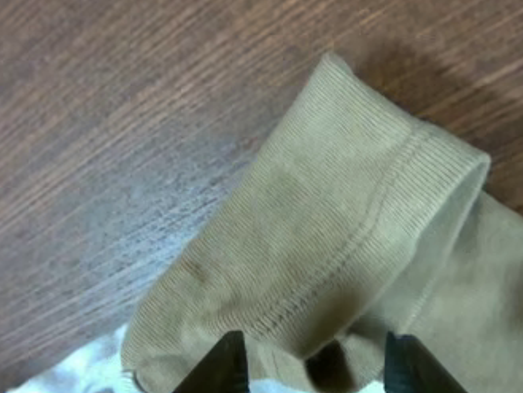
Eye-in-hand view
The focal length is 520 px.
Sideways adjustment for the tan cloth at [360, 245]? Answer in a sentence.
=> The left/right displacement of the tan cloth relative to the tool tip is 0.7 centimeters right.
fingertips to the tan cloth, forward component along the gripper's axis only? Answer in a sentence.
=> The approach-axis offset between the TCP and the tan cloth is 2.4 centimeters.
